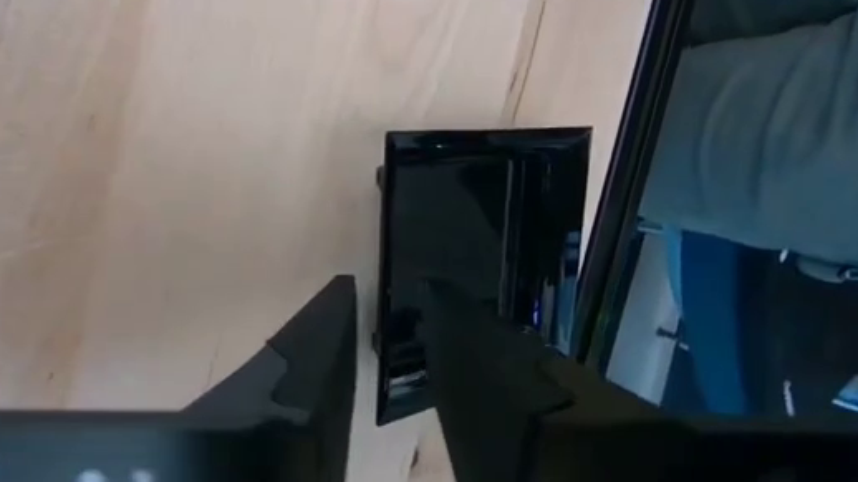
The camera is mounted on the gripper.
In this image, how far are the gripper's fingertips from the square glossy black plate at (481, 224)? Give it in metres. 0.025 m.
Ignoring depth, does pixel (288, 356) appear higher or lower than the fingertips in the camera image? Lower.
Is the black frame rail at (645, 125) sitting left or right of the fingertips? Right.
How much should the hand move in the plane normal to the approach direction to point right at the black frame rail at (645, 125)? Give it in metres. Right 0.083 m, up 0.024 m.
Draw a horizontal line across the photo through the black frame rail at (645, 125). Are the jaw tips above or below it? Below.
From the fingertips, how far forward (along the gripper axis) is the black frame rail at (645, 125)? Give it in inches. 2.8 in.
